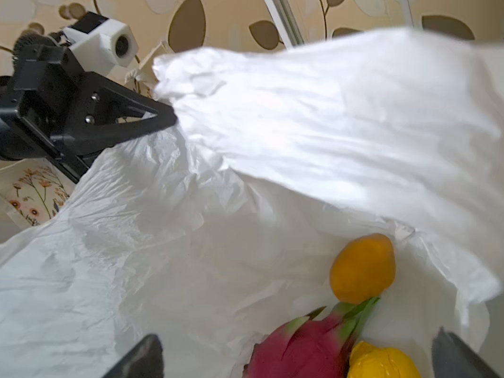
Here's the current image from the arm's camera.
Would a gripper entering from the right border of the photo reach the yellow toy fruit at (361, 278) sooner than one entering from the left border? Format: JSON
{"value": "yes"}
If you push the yellow toy fruit at (361, 278) sideways from its right side, as seen from the camera, does it move toward the gripper or away from the gripper? Format: JSON
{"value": "toward the gripper"}
